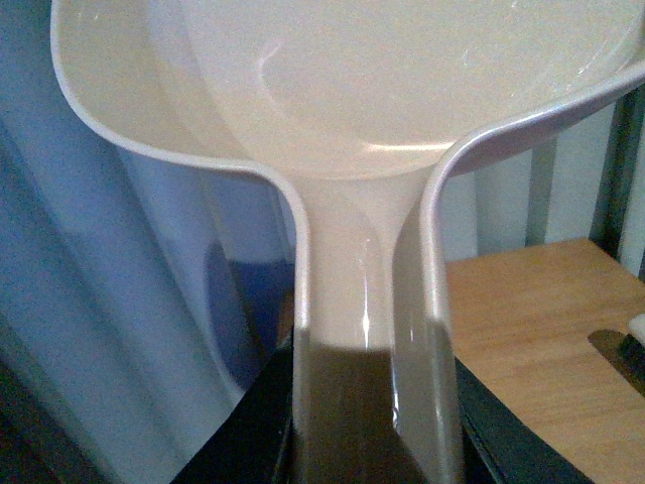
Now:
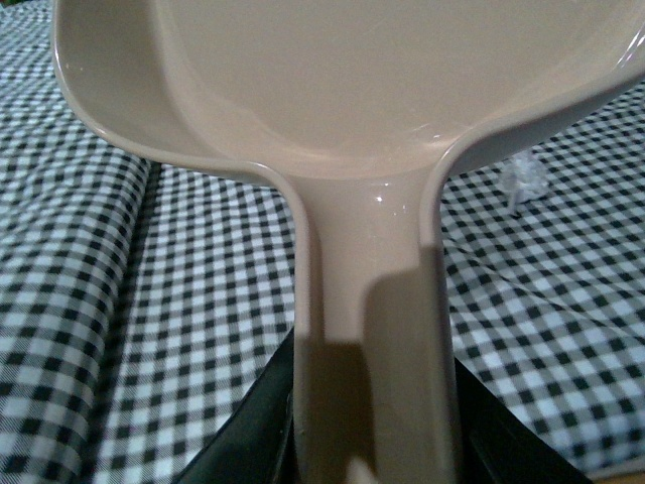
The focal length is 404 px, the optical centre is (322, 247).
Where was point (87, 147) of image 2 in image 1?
out of view
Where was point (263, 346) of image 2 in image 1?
out of view
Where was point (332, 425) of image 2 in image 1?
on the gripper
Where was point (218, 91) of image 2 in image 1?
out of view
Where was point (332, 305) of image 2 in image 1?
moved
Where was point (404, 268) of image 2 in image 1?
moved
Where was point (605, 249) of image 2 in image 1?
out of view
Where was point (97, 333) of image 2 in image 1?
out of view
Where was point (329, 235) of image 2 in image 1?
moved
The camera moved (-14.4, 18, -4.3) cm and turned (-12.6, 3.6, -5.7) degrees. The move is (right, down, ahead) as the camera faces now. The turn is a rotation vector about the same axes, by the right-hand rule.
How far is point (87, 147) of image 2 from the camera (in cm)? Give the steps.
Match in image 1: out of view, so can't triangulate
Depth by eye ≈ 48.3 cm
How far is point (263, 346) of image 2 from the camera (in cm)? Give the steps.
Match in image 1: out of view, so can't triangulate
Depth by eye ≈ 33.1 cm
